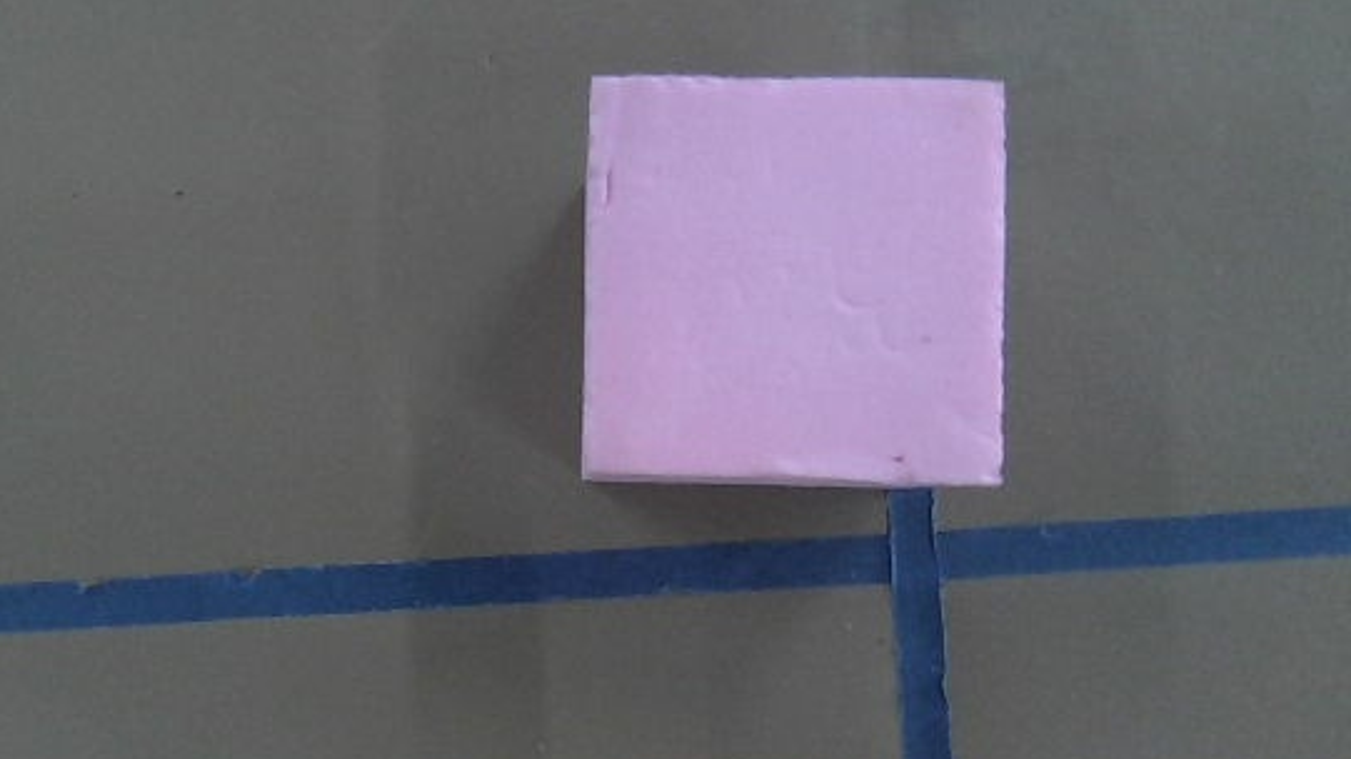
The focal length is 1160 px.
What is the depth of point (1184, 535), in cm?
23.0
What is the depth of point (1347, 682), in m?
0.229
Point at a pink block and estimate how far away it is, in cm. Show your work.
Position in the image: (792, 235)
Edge pixels: (588, 282), (1002, 282)
Apparent span = 1002 - 588 = 414 px
True span ≈ 6.2 cm
Depth = focal length × true span / apparent span = 1160 × 6.2 / 414 = 17.4 cm
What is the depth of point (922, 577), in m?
0.230
